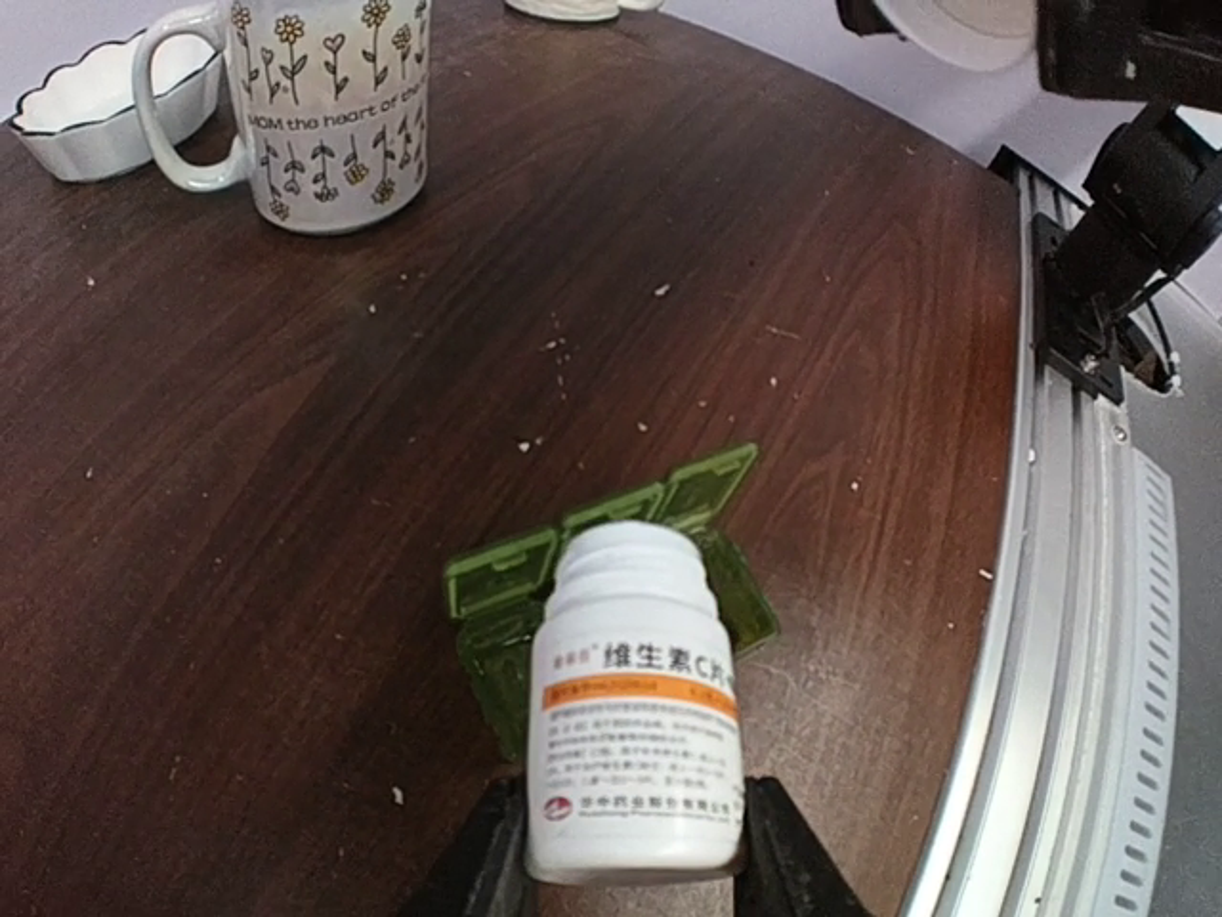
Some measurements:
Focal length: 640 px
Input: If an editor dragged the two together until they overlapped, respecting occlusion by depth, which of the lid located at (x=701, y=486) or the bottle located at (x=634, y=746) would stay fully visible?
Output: The bottle.
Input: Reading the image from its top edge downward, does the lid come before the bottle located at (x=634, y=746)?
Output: Yes.
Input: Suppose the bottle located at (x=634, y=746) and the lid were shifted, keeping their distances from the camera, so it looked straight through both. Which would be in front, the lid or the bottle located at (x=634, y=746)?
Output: The bottle.
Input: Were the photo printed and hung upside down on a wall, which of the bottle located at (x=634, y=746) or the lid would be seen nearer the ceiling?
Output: The bottle.
